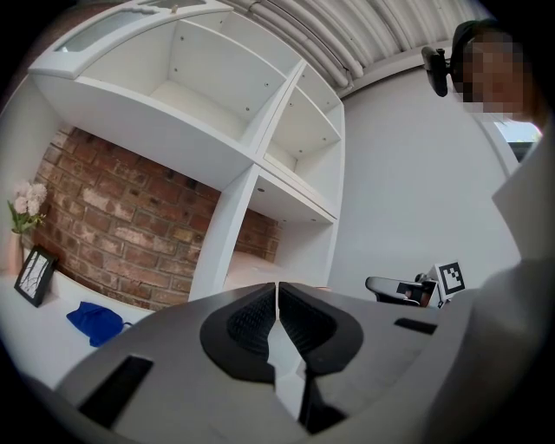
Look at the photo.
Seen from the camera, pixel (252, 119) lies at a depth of 15.5 inches.
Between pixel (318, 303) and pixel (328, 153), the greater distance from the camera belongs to pixel (328, 153).
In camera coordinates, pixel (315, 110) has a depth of 13.5 inches.
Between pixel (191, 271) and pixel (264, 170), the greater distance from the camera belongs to pixel (191, 271).
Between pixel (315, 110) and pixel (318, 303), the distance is 19.8 inches.
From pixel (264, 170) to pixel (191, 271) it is 16.4 inches.
